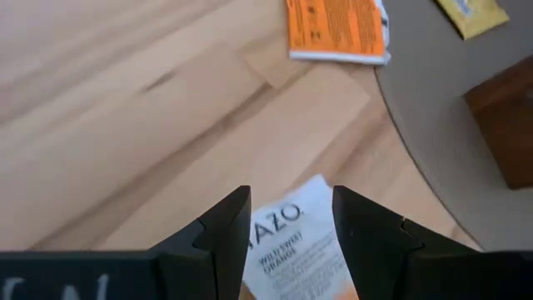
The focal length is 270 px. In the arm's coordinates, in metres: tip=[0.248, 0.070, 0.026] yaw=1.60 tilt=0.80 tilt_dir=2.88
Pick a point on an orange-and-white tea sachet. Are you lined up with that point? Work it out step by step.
Orange-and-white tea sachet: at (301, 255)
Spot straight below the gripper: (271, 213)
Offset right in the picture ≈ 0.016 m
Offset up in the picture ≈ -0.019 m
Picture right, in the arm's axes = (cos(yaw), sin(yaw)) = (cos(1.60), sin(1.60)) = (-0.029, 1.000)
Picture up, in the arm's axes = (-sin(yaw), cos(yaw)) = (-1.000, -0.029)
Move = offset right · picture right + offset up · picture up = 0.016 · (-0.029, 1.000) + (-0.019) · (-1.000, -0.029) = (0.019, 0.017) m
Target = tip + move = (0.248, 0.070) + (0.019, 0.017) = (0.267, 0.087) m
Distance to move = √(0.019² + 0.017²) = 0.025 m
Lined up (within 0.02 m)? 0.025 ≥ 0.02, so no
